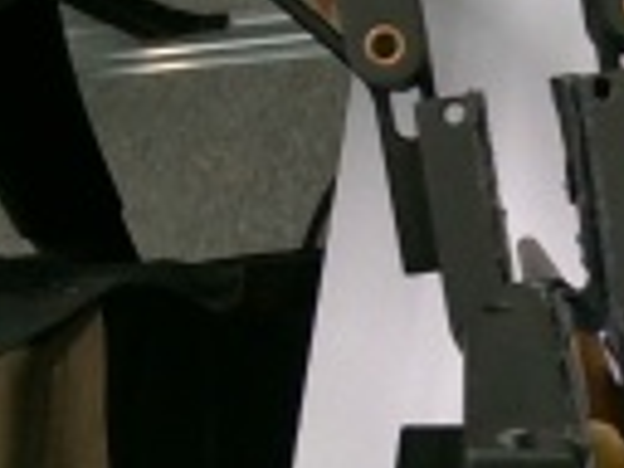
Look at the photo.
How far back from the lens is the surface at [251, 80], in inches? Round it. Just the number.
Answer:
51
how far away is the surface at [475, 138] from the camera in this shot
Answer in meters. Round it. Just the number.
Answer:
0.11
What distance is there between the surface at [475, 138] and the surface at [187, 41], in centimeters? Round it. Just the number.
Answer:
128
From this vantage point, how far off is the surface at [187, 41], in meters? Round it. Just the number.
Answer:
1.37
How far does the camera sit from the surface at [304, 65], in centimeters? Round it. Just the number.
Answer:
127
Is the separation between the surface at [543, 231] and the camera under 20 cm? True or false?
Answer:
False.
